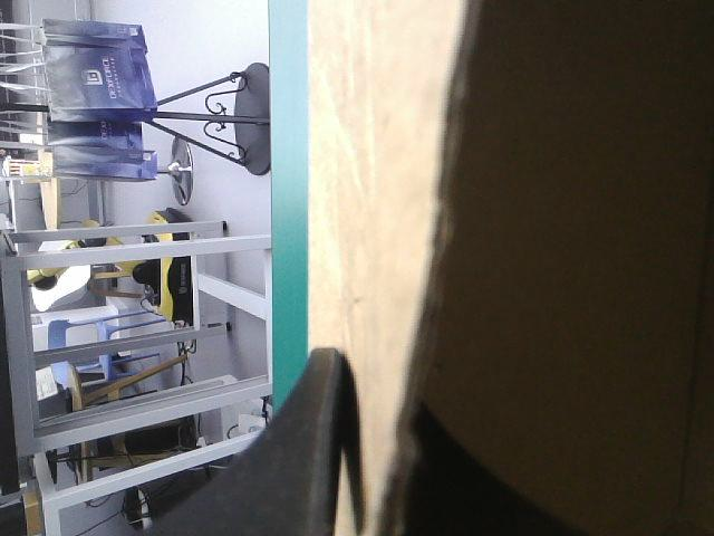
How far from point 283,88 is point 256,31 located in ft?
7.646

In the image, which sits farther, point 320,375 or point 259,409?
point 259,409

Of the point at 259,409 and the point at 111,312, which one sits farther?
the point at 111,312

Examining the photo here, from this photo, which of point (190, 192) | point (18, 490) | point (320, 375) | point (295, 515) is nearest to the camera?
point (295, 515)

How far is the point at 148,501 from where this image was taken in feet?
7.090

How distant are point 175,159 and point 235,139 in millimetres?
914

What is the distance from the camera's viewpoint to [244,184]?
303.8 cm

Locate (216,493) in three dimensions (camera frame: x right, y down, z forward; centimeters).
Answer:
(-1.6, 3.0, 6.6)

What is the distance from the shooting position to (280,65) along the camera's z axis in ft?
1.709

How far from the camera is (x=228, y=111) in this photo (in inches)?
120.87

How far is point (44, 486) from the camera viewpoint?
1.964 meters

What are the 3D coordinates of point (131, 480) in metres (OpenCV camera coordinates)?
(-0.795, 0.863, 2.001)

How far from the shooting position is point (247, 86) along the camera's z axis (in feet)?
9.237

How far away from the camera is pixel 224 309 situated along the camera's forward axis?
134.89 inches

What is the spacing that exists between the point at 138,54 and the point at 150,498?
6.861 ft

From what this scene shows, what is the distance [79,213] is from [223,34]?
2542 millimetres

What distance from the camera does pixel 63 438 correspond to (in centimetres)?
199.7

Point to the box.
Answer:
(379, 223)
